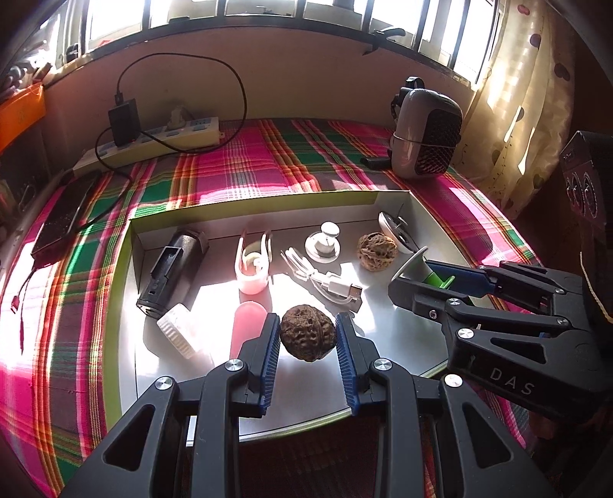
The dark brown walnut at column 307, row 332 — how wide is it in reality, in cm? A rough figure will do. ~3 cm
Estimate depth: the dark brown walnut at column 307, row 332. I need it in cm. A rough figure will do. ~11 cm
